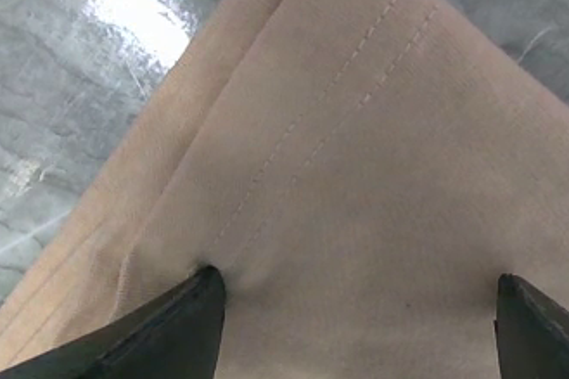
the tan cloth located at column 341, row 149 lateral offset from jaws	left by 0.003 metres
the tan cloth distance along gripper axis	0.018 metres
